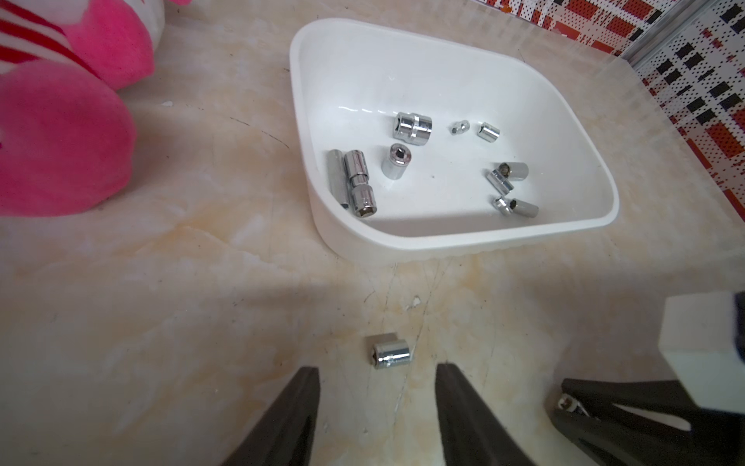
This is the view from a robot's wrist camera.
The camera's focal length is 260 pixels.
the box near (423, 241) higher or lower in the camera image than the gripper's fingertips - higher
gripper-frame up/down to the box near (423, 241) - up by 1.0 inches
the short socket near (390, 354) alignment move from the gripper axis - right by 0.3 inches / down by 1.7 inches
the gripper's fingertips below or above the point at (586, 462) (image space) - above
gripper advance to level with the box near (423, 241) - 1.9 inches
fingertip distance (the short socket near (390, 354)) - 2.5 inches
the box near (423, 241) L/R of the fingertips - right
